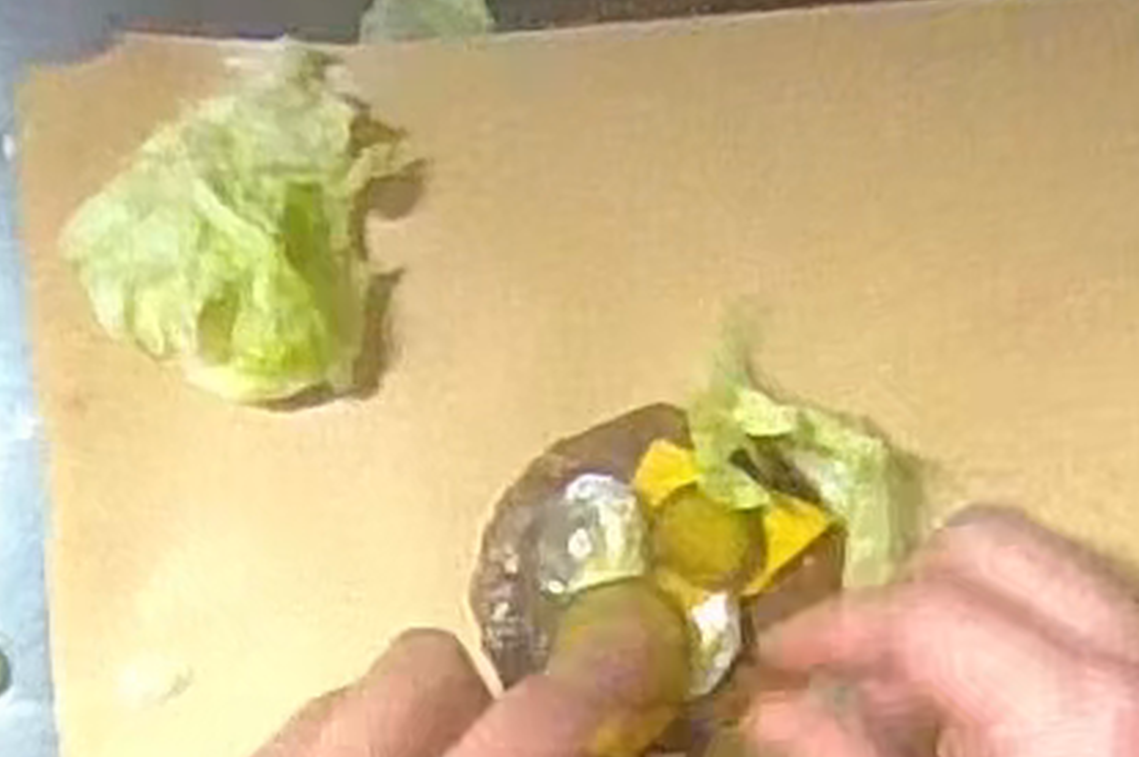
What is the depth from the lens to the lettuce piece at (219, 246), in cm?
45.9
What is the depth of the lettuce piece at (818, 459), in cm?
45.5
